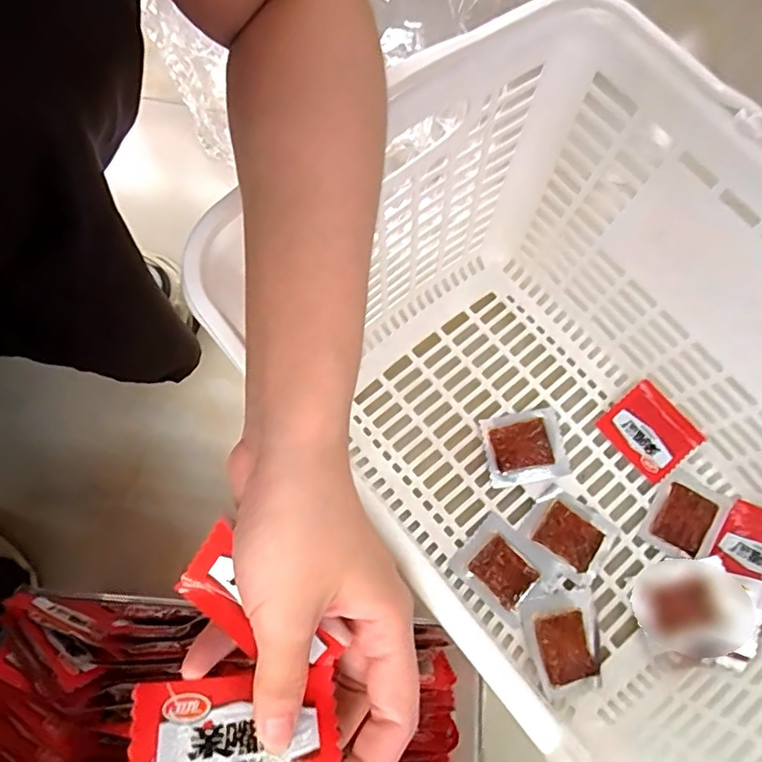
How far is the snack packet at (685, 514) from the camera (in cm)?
46.5
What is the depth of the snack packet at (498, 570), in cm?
44.8
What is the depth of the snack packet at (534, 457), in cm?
47.9
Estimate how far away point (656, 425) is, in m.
0.478
